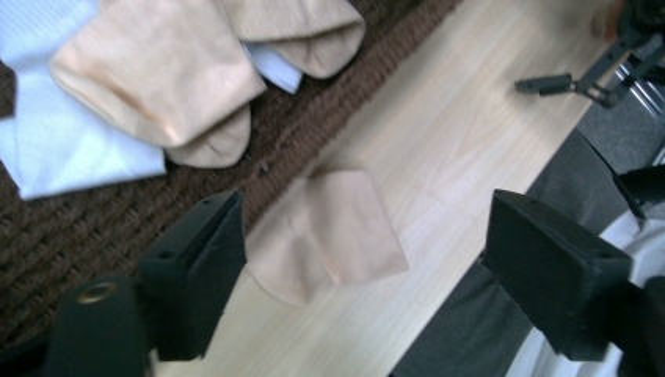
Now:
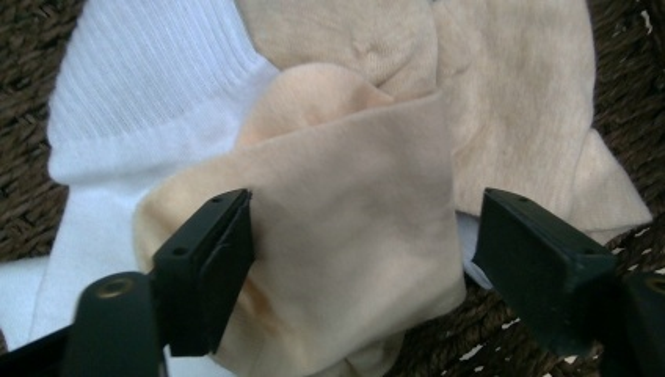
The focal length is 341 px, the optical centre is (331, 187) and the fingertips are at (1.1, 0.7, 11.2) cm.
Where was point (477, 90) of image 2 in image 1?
out of view
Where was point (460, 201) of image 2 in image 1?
[246, 34]
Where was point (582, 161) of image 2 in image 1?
out of view
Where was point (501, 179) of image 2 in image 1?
[266, 16]
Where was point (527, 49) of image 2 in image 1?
out of view
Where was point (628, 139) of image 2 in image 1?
out of view
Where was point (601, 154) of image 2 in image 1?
out of view
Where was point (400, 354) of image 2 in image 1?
[249, 144]
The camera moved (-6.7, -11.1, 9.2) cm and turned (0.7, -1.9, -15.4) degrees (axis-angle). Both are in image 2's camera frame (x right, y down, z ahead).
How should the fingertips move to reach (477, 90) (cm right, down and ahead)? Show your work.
Match in image 1: out of view, so can't triangulate
Depth by eye ≈ 12.8 cm
Right of the camera = (x - centre x) * depth / focal length = (477 - 331) * 12.8 / 341 = 5.5 cm
Down from the camera = (y - centre y) * depth / focal length = (90 - 187) * 12.8 / 341 = -3.6 cm
From the fingertips = (right, down, depth) - fingertips = (5.5, -3.6, 12.8) - (1.1, 0.7, 11.2) = (4.4, -4.3, 1.6) cm
Between the fingers? no
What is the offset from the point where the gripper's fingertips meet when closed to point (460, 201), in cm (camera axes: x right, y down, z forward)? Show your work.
Match in image 1: (246, 34)
Lens distortion: small
Without the rotation = (246, 34) rotated by (-0.7, 1.9, 15.4) degrees = (301, 24)
Shift in y = 24 - 201 = -177 px
Pixels from centre = 24 - 187 = -163 px
Depth = (focal length * move down - pixels from centre * move ahead) / shift = (341 * (-11.1) - (-163) * 9.2) / (-177) = (-3785.1 - (-1499.6)) / (-177) = -2285.5 / (-177) = 12.9 cm
Right of the camera = (x - centre x) * depth / focal length = (460 - 331) * 12.9 / 341 = 4.9 cm
Down from the camera = (y - centre y) * depth / focal length = (201 - 187) * 12.9 / 341 = 0.5 cm
From the fingertips = (right, down, depth) - fingertips = (4.9, 0.5, 12.9) - (1.1, 0.7, 11.2) = (3.8, -0.2, 1.7) cm
Between the fingers? no
